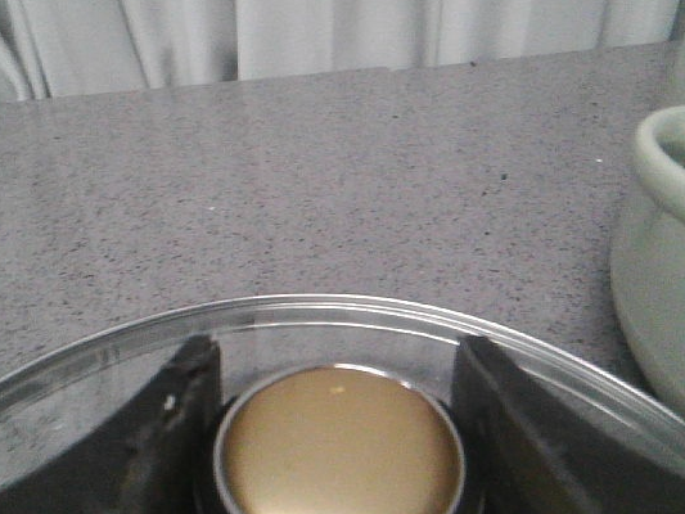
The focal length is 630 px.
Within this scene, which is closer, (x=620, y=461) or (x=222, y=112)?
(x=620, y=461)

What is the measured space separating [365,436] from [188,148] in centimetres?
38.1

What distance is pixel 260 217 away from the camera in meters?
0.37

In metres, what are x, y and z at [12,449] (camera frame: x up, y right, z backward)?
(-0.071, -0.123, -0.240)

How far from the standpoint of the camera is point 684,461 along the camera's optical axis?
7.50 inches

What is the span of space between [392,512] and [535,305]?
23.7 cm

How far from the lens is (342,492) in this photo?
0.287ft

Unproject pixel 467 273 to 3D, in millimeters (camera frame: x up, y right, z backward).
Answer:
(-8, 64, -327)

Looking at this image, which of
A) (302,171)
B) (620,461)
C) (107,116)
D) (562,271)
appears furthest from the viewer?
(107,116)

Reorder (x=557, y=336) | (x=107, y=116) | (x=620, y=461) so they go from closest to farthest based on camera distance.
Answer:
1. (x=620, y=461)
2. (x=557, y=336)
3. (x=107, y=116)

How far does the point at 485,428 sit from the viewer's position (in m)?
0.10

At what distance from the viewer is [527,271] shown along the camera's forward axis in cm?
32.7

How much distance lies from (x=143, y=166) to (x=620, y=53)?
43.3cm

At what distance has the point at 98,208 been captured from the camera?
384 millimetres

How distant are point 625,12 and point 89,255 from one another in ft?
1.70

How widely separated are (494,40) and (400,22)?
8.9 centimetres

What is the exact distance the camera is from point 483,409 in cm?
9.5

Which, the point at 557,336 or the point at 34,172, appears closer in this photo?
the point at 557,336

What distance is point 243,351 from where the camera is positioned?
0.25 meters

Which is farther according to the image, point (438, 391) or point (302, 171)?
point (302, 171)

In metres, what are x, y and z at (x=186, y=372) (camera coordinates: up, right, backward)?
(-0.017, -0.024, -0.097)

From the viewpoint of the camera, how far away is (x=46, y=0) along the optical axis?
481mm
